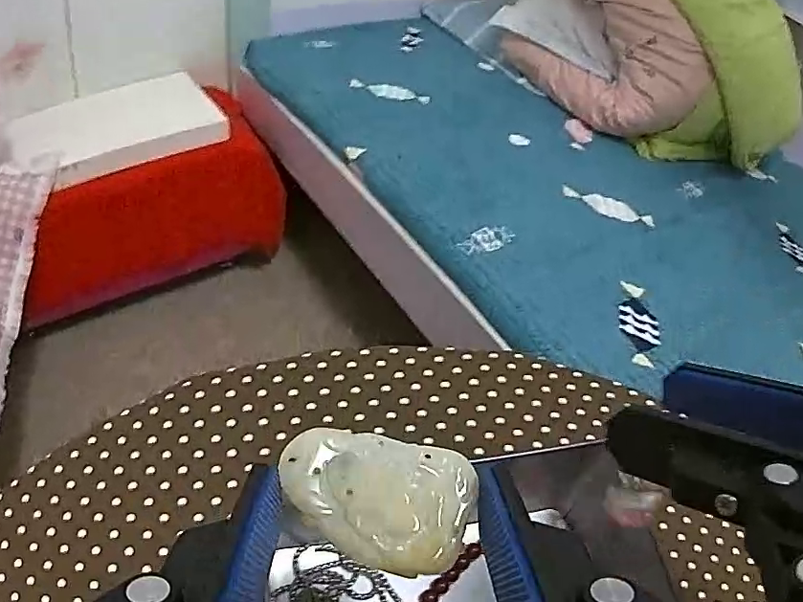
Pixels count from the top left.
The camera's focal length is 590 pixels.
Q1. To push the blue cover located at column 569, row 175 off the farther of the photo's left and right edges, which side of it do I poke, right or left?
A1. Right

Q2. Does hugging the right side of the frame give more or less clearance from the blue cover located at column 569, row 175 than hugging the left side?
A2. Less

